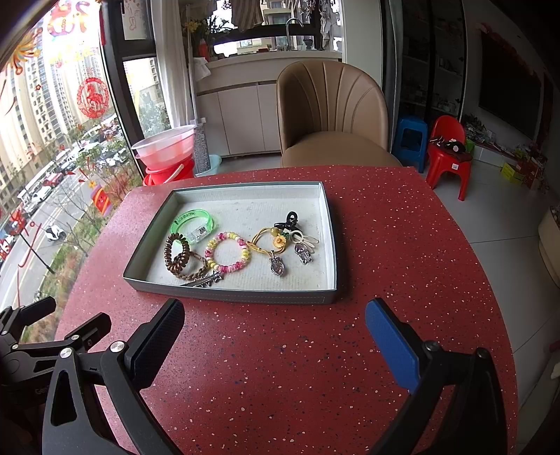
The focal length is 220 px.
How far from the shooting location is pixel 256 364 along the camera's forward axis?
0.669ft

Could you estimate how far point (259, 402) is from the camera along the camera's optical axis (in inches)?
6.83

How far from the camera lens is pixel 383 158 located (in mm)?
742

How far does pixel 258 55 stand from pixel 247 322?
1.55 meters

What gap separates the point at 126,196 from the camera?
478 millimetres

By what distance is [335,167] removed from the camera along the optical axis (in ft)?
1.52

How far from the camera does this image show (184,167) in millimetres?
1067

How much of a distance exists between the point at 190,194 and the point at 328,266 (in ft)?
0.96

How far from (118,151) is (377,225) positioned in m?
1.34

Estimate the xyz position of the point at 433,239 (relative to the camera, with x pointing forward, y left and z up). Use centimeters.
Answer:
(29.6, -27.4, -0.1)

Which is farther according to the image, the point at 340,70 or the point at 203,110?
the point at 203,110

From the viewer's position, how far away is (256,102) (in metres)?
1.33

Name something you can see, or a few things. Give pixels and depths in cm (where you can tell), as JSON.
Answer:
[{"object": "grey tray", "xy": [245, 296], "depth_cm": 23.9}, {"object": "yellow flower hair tie", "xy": [275, 240]}, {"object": "tan chair", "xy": [333, 116], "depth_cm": 92.0}, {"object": "green bangle", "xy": [191, 221]}, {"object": "blue stool", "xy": [410, 137], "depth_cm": 133.4}, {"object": "brown coil hair tie", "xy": [177, 254]}]

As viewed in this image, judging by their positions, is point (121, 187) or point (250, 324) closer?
point (250, 324)

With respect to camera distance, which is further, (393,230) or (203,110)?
(203,110)

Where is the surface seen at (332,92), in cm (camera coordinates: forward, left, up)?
(84.9, -28.5, 71.6)

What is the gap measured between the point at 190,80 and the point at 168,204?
4.377 feet

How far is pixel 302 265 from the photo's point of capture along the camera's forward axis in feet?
0.94
